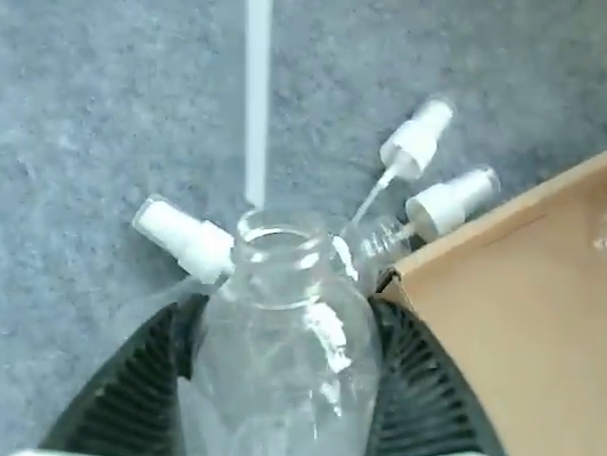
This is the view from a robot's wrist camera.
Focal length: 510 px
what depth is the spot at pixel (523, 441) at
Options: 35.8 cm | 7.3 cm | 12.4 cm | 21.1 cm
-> 21.1 cm
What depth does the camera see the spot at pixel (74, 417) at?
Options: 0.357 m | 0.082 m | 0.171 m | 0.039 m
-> 0.082 m
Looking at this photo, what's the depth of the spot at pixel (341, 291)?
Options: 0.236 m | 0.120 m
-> 0.120 m
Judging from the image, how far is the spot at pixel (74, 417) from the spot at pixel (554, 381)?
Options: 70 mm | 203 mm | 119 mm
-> 203 mm
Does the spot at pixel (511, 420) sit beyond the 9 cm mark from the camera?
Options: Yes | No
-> Yes
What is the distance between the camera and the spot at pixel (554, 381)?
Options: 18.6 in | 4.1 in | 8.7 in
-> 8.7 in
